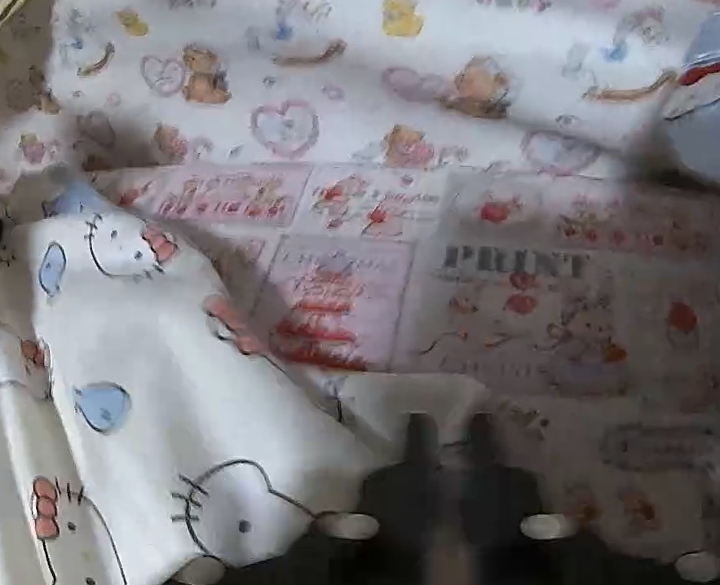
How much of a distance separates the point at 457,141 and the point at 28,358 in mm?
190

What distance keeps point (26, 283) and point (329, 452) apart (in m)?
0.140

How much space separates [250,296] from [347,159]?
89 millimetres

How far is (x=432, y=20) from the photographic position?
6.51 inches

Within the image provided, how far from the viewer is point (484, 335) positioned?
154 mm

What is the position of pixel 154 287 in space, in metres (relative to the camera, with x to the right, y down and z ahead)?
(-0.067, -0.002, 0.152)

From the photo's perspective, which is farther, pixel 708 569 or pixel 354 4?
pixel 354 4

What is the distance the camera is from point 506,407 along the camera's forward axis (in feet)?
0.454

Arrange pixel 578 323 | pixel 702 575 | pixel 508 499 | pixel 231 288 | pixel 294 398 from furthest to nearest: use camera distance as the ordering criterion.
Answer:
pixel 231 288
pixel 578 323
pixel 294 398
pixel 508 499
pixel 702 575

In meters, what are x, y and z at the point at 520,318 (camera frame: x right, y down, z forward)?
(0.052, 0.008, 0.156)

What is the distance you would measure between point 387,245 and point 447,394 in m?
0.067

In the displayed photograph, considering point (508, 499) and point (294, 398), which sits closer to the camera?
point (508, 499)

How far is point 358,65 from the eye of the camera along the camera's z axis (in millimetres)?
188

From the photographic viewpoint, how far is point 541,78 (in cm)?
17.0

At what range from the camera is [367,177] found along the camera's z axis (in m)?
0.208

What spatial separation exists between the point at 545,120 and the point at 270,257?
0.397 ft

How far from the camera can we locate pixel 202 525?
4.37 inches

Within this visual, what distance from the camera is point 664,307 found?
148mm

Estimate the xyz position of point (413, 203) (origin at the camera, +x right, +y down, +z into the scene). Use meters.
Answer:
(0.021, -0.035, 0.195)

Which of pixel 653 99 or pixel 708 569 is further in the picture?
pixel 653 99

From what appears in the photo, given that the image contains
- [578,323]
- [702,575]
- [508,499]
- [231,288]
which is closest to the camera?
[702,575]

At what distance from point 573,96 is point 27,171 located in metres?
0.340

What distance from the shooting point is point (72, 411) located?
0.440ft
